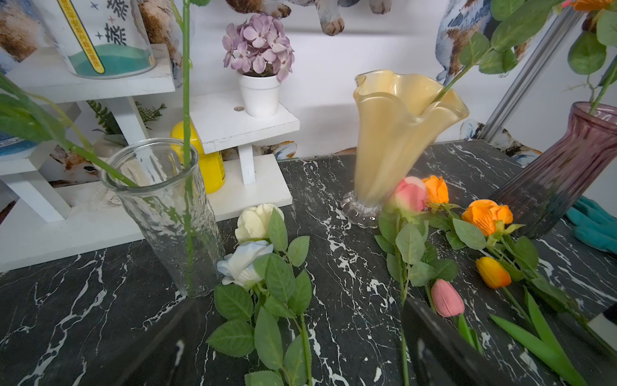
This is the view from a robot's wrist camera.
**Is the pink tulip near (448, 303) less than 8 cm in width?**
yep

**Going by the image alone, is the pink tulip near (448, 303) on the right or the left of the white-blue rose near (236, 267)?**
right

